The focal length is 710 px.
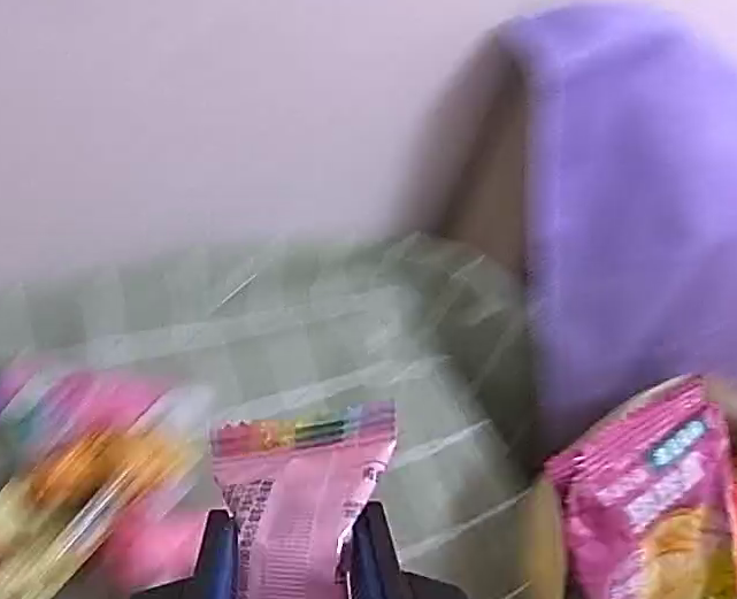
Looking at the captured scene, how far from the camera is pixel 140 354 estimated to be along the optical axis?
1.132 feet

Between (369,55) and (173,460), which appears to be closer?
(173,460)

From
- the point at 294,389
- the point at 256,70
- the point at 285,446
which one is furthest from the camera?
the point at 294,389

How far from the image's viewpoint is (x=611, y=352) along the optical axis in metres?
0.450

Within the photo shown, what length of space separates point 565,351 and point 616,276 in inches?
2.37

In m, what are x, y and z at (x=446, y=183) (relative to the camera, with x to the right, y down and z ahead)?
(0.052, -0.077, 0.466)

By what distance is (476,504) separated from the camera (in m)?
0.402

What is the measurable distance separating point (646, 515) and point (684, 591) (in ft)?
0.106

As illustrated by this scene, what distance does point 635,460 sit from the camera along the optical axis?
187 millimetres

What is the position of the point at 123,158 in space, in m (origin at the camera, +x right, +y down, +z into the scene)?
(-0.115, -0.069, 0.320)

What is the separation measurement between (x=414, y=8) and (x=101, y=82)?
0.555 ft

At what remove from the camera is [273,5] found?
1.029 feet

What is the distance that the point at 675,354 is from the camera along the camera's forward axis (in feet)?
1.564

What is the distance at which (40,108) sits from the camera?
280 mm

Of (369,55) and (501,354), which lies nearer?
(369,55)

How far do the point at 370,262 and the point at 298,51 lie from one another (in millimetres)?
147

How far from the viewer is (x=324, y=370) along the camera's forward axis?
393mm

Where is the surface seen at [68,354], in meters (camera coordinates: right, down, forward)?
(-0.148, 0.026, 0.329)

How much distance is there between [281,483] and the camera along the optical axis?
0.403 feet

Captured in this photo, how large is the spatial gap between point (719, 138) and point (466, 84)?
0.645ft

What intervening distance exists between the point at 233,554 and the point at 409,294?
36.2cm

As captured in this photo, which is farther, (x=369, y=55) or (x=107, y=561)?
(x=369, y=55)

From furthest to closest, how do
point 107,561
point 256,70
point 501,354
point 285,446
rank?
point 501,354
point 256,70
point 107,561
point 285,446
